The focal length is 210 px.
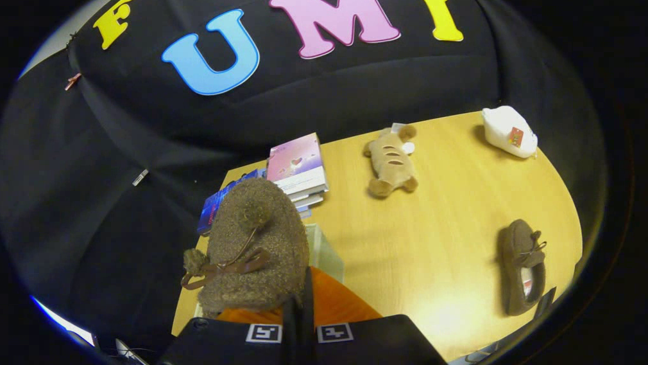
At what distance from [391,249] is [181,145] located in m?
0.941

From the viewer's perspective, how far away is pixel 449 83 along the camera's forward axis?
2.089 ft

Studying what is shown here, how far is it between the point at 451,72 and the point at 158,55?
1.102 meters

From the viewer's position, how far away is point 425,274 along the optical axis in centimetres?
33.9

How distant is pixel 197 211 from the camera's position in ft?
3.256

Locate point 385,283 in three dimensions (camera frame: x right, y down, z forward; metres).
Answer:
(0.125, 0.223, 0.357)

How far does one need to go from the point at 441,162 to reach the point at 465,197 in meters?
0.143

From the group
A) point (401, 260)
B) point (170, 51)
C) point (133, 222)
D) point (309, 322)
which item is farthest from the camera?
point (133, 222)

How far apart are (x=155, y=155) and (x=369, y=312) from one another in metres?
1.095

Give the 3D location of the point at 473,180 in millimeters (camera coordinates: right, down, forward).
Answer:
(389, -5, 443)

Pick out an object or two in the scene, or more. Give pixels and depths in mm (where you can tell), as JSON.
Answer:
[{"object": "storage box", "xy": [329, 251]}, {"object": "wooden table", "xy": [437, 247], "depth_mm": 371}, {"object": "tan plush toy", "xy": [391, 162], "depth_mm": 497}, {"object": "brown fuzzy shoe", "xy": [254, 247]}, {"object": "white packet", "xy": [509, 132]}, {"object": "blue packet", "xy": [215, 202]}]

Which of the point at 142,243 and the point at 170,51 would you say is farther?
the point at 142,243

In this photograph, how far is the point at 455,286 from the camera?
29.1 centimetres

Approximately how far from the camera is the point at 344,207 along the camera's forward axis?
536 millimetres

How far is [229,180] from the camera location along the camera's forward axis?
0.831 meters

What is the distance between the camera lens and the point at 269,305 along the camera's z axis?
90 mm

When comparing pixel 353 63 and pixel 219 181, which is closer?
pixel 353 63

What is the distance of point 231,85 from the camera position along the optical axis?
0.600m
